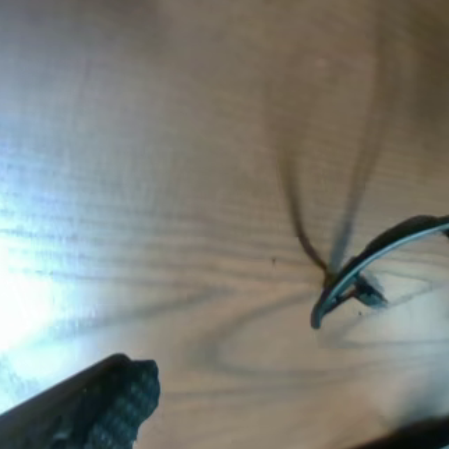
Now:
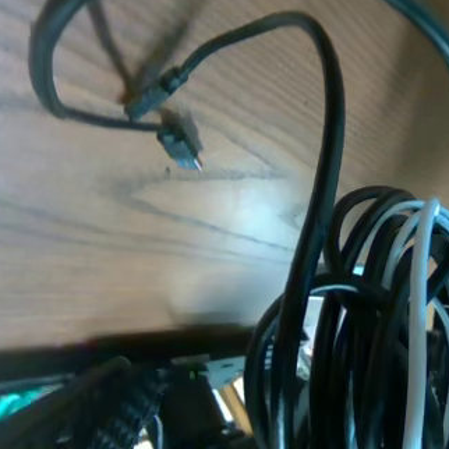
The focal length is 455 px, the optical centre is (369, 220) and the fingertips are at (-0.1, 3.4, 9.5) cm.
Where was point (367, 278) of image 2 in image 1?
out of view
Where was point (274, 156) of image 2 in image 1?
[429, 274]
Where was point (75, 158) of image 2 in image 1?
[305, 329]
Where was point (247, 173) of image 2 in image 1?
[414, 293]
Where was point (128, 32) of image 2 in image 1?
[320, 238]
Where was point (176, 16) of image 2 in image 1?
[344, 215]
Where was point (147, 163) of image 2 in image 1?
[347, 314]
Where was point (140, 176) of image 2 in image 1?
[343, 325]
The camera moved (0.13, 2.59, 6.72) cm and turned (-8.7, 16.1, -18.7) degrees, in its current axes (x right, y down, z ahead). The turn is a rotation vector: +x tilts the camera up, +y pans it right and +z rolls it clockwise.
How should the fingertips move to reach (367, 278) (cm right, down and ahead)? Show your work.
Same point in image 1: out of view, so can't triangulate
Depth by eye ~ 12.5 cm
Right of the camera = (x - centre x) * depth / focal length = (367 - 369) * 12.5 / 455 = -0.1 cm
Down from the camera = (y - centre y) * depth / focal length = (278 - 220) * 12.5 / 455 = 1.6 cm
Offset = (right, down, depth) - fingertips = (-0.1, 1.6, 12.5) - (-0.1, 3.4, 9.5) = (0.0, -1.8, 3.0) cm
Between the fingers? no
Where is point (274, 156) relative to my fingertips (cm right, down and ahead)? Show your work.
Same point in image 1: (429, 274)
Lens distortion: small
Without the rotation = (429, 274) rotated by (8.7, -16.1, 18.7) degrees = (293, 201)
Shift in y = 201 - 156 = 45 px
Pixels from centre = 201 - 220 = -19 px
Depth = (focal length * move down - pixels from centre * move ahead) / shift = (455 * 2.59 - (-19) * 6.72) / 45 = (1178.45 - (-127.68)) / 45 = 1306.13 / 45 = 29.0 cm
Right of the camera = (x - centre x) * depth / focal length = (274 - 369) * 29.0 / 455 = -6.1 cm
Down from the camera = (y - centre y) * depth / focal length = (156 - 220) * 29.0 / 455 = -4.1 cm
Offset = (right, down, depth) - fingertips = (-6.1, -4.1, 29.0) - (-0.1, 3.4, 9.5) = (-6.0, -7.5, 19.5) cm
Between the fingers? no
